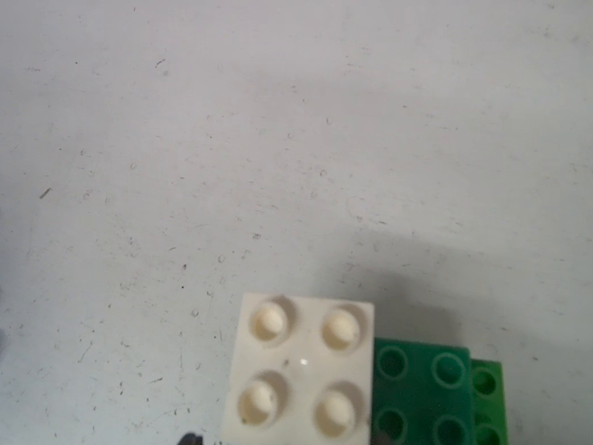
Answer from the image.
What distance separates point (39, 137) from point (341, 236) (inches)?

Roughly 8.2in.

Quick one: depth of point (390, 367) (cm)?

Looks like 11.8cm.

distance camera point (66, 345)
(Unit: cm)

The depth is 19.1cm.

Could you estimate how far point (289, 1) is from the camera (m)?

The camera is 0.279m from point (289, 1).

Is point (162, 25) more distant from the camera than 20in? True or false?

false

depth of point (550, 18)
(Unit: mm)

Around 247mm.

